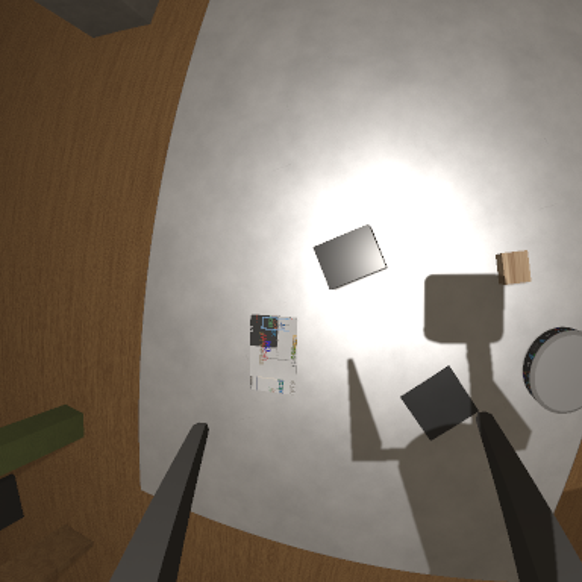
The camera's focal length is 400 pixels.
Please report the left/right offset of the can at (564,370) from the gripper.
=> 8.7 inches to the right
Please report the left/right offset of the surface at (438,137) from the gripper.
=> 4.3 inches to the right
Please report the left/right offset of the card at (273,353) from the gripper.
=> 2.6 inches to the left
